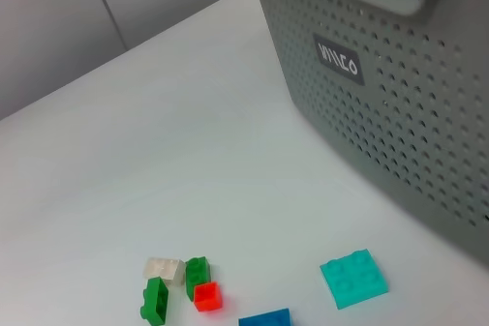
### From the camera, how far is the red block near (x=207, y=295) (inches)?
Seen from the camera, the red block near (x=207, y=295) lies at a depth of 15.5 inches.

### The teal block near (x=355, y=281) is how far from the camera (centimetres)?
Relative to the camera, the teal block near (x=355, y=281) sits at a depth of 35.8 centimetres.

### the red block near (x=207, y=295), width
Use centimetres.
Measured across, the red block near (x=207, y=295) comes to 1.8 centimetres.

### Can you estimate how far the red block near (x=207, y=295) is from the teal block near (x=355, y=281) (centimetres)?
As the crow flies, the teal block near (x=355, y=281) to the red block near (x=207, y=295) is 9.8 centimetres.

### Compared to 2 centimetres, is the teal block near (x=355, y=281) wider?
yes

